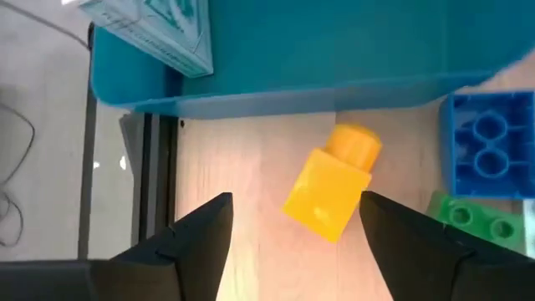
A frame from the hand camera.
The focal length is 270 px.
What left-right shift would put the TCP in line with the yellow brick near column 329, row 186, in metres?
Right: 0.019 metres
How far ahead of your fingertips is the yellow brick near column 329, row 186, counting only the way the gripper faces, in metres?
About 0.021 metres
